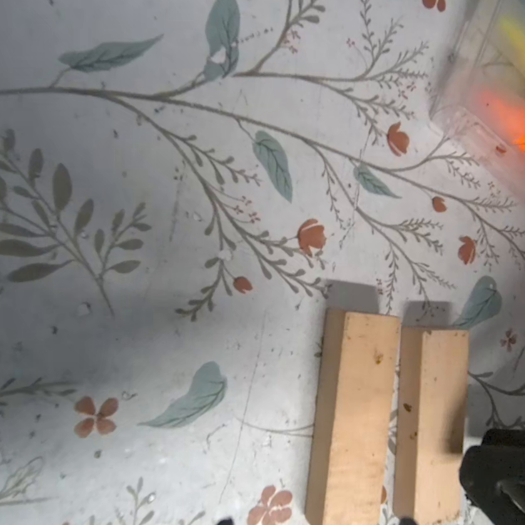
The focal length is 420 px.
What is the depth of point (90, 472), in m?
0.126
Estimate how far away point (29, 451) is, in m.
0.119
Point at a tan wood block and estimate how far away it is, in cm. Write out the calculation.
Pixel: (361, 338)
Endpoints: (314, 421), (388, 429)
Apparent size = √((388 − 314)² + (429 − 421)²) = 74 px
Real size ≈ 2.7 cm
Depth = focal length × real size ÷ apparent size = 420 × 2.7 ÷ 74 = 15.3 cm
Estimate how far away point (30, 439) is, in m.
0.119
